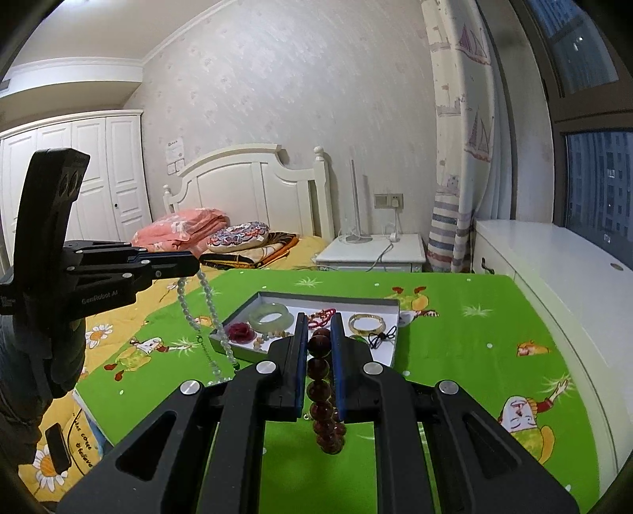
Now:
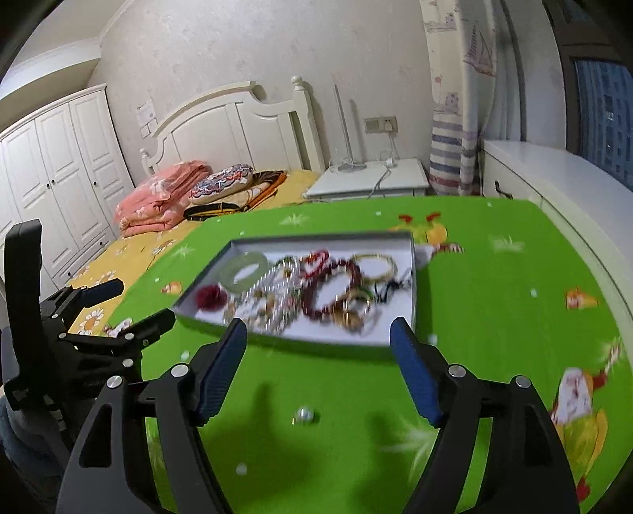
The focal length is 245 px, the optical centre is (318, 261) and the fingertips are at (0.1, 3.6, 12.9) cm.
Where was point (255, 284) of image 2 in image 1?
[277, 327]
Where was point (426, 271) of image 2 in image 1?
[407, 329]
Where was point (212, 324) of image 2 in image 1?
[246, 350]
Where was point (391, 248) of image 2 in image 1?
[382, 311]
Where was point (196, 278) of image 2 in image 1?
[230, 316]
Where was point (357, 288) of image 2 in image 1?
[355, 337]
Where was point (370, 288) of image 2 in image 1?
[364, 338]
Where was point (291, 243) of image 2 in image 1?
[305, 300]
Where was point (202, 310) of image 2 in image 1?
[233, 341]
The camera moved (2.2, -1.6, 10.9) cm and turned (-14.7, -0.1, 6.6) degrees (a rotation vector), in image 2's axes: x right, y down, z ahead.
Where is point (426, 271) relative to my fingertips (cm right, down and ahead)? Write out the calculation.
Same point in image 1: (407, 329)
Lens distortion: too large to triangulate
Estimated depth ≈ 27.7 cm
Right of the camera ≈ 13.1 cm
Down from the camera ≈ 1.3 cm
Offset = (right, down, depth) − fingertips = (13.1, 1.3, 27.7) − (0.1, 3.6, 12.9) = (13.0, -2.3, 14.8) cm
Would closing now pinch that exact spot? no
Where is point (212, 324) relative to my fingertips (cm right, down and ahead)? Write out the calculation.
Same point in image 1: (246, 350)
Lens distortion: too large to triangulate
Estimated depth ≈ 24.8 cm
Right of the camera ≈ -11.8 cm
Down from the camera ≈ 7.0 cm
Offset = (right, down, depth) − fingertips = (-11.8, 7.0, 24.8) − (0.1, 3.6, 12.9) = (-11.9, 3.4, 11.9) cm
Would closing now pinch that exact spot? no
